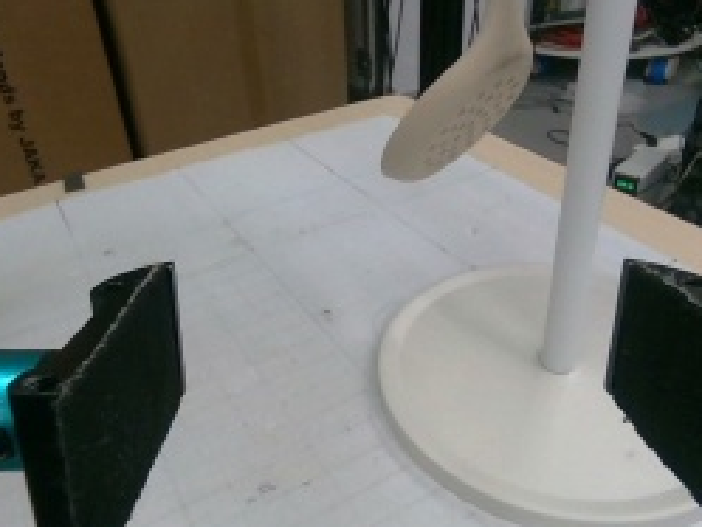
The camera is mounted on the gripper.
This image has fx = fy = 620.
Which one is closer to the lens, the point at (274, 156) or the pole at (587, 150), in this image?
It's the pole at (587, 150).
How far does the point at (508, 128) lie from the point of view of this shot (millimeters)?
The depth is 2713 millimeters.
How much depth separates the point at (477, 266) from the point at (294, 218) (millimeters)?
Estimated 79 millimeters.
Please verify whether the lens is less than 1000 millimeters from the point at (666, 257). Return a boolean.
True
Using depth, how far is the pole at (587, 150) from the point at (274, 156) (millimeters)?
About 444 millimeters.
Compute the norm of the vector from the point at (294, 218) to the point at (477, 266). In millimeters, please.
That's roughly 173 millimeters.
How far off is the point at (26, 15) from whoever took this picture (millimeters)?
Estimated at 1652 millimeters.
